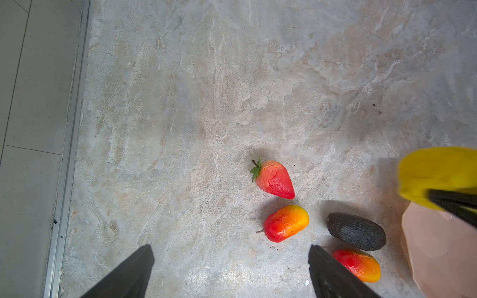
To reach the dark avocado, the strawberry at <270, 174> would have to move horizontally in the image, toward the right.
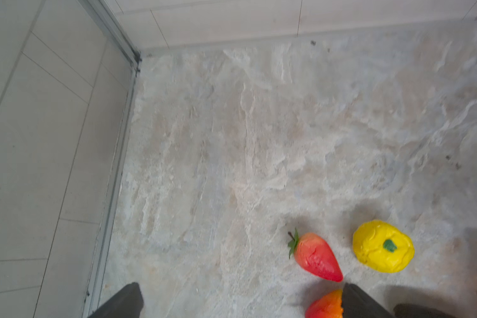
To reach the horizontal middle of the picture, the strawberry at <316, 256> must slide left.
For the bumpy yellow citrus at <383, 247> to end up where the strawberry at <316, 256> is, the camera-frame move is 8cm to the left, 2cm down and 1cm forward.
